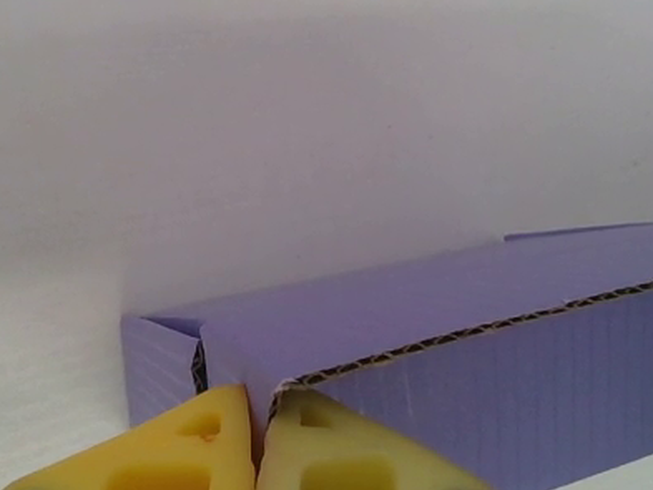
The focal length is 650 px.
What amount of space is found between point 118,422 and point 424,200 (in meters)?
0.13

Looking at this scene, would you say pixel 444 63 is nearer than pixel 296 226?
No

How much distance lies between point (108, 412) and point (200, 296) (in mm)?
45

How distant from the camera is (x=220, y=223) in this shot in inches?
8.48

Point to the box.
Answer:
(550, 369)

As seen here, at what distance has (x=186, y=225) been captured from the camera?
0.21 m

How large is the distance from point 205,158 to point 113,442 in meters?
0.15

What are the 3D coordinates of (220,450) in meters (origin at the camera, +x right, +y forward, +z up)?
(-0.012, 0.075, -0.023)

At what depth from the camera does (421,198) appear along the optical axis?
246 mm

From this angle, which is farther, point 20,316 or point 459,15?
point 459,15

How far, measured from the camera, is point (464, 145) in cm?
25.5

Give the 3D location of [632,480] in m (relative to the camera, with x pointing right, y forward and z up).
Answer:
(0.116, 0.273, -0.089)

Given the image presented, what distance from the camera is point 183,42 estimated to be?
0.21 metres

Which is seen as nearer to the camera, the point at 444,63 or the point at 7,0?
the point at 7,0

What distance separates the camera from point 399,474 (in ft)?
0.23

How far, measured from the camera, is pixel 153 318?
0.20 metres

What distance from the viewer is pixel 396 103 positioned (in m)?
0.24
